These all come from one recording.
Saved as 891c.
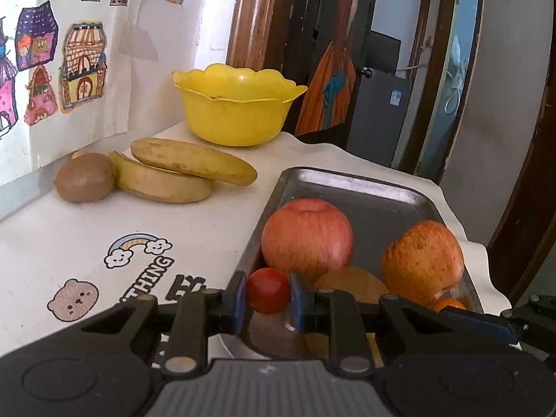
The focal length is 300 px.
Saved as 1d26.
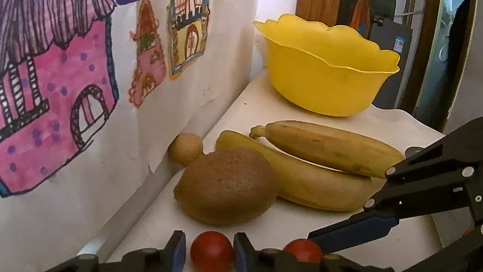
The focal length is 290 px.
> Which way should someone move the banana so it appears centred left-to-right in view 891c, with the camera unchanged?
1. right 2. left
1.
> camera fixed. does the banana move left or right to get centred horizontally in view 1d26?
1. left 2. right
1.
